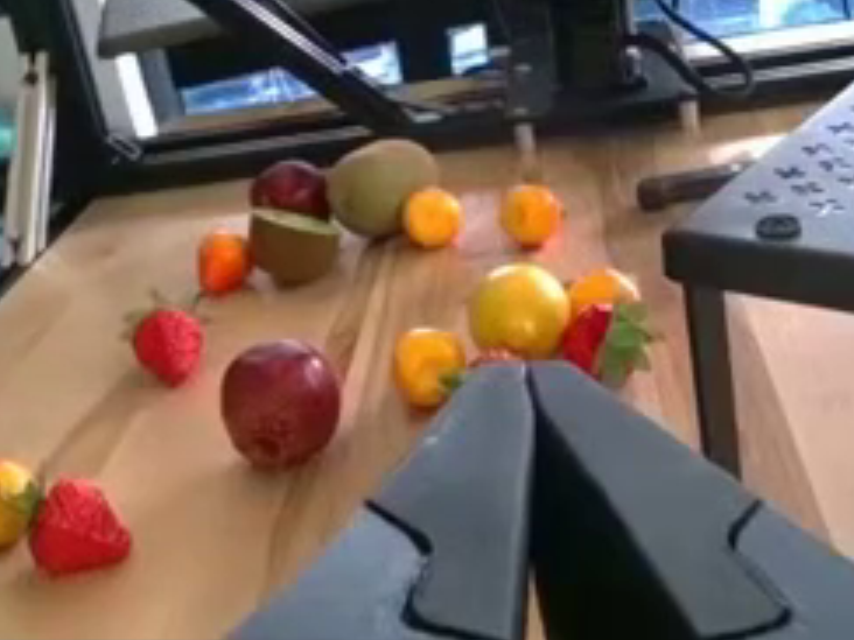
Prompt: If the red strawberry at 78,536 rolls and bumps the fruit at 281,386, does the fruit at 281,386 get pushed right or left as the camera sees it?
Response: right

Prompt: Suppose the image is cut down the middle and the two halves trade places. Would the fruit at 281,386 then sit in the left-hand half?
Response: no

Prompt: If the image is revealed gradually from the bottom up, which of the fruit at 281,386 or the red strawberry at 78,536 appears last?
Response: the fruit

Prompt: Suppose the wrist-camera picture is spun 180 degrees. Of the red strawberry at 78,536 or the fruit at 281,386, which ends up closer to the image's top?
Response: the red strawberry

